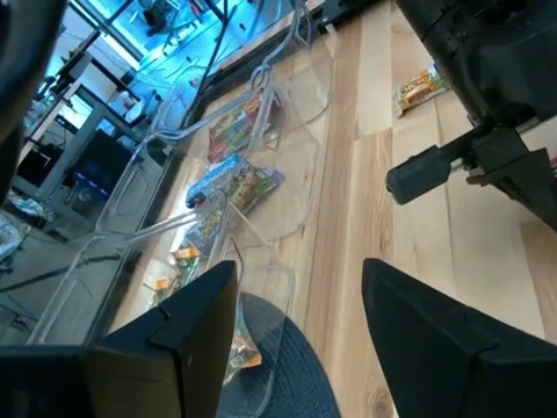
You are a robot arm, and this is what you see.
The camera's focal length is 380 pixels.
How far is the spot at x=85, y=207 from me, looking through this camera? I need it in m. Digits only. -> 3.536
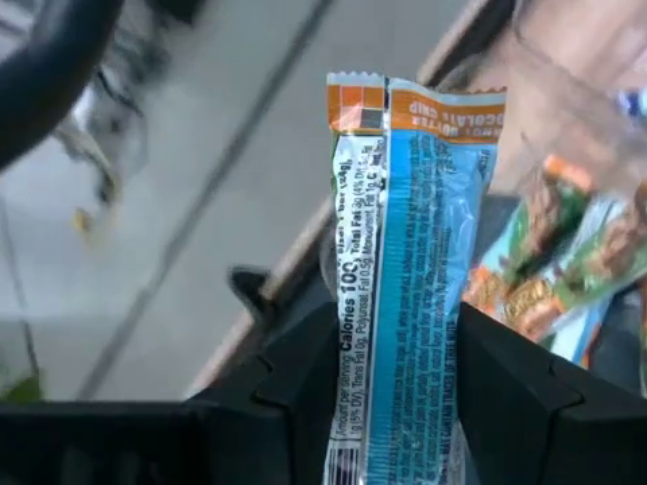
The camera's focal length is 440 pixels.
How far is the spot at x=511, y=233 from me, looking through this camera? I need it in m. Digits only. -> 0.299
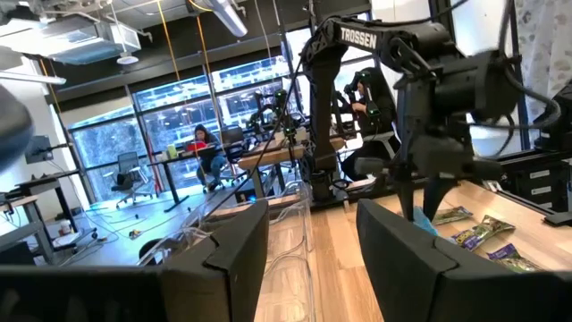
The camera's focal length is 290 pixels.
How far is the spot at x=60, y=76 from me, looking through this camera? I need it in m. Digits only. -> 4.396
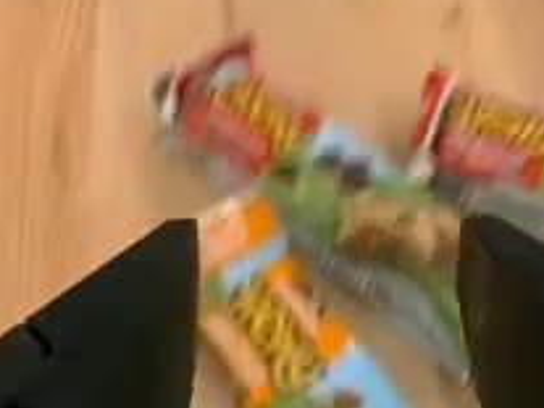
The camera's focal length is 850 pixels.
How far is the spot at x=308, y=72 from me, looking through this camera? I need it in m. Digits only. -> 0.271
